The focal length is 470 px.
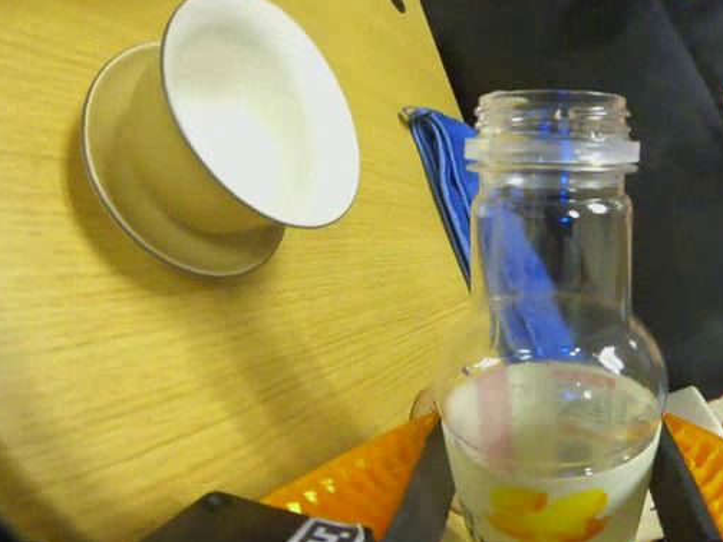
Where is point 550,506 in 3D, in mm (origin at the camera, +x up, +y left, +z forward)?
(-64, -36, 88)

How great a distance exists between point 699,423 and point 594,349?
33.0 centimetres

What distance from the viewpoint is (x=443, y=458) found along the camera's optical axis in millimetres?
123

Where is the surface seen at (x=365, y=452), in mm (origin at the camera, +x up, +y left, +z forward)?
(-58, 4, 123)

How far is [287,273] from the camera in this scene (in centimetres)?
21.2

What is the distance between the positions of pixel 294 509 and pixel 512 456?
0.054 m

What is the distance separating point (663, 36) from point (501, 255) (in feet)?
1.856

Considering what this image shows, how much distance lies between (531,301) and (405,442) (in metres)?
0.067

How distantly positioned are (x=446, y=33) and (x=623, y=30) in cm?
26.5

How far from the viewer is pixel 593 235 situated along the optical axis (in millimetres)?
82

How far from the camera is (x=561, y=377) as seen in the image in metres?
0.087

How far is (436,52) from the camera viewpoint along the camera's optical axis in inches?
23.89

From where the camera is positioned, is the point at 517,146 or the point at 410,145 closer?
the point at 517,146

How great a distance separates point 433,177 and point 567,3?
0.386 meters

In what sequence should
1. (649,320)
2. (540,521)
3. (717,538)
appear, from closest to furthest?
(717,538), (540,521), (649,320)

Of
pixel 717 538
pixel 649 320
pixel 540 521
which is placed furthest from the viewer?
pixel 649 320

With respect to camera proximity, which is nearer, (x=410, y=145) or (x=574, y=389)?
(x=574, y=389)

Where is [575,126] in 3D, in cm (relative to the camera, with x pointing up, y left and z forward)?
(3.2, -4.1, 7.8)

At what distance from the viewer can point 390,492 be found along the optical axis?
10.0 cm

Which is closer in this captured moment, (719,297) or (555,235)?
(555,235)

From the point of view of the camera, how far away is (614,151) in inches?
3.06

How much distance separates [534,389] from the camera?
8.9cm

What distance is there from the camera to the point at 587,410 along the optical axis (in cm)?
8.4
